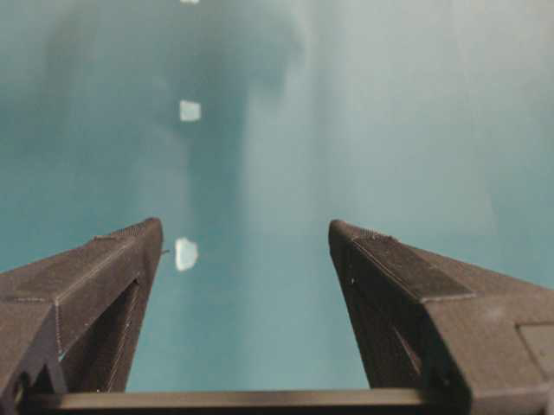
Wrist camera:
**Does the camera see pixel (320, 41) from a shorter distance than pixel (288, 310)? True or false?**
False

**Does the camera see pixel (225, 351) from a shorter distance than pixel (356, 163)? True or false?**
True

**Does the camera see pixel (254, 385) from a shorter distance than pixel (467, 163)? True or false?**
True

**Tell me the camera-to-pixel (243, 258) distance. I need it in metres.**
Approximately 0.289 m

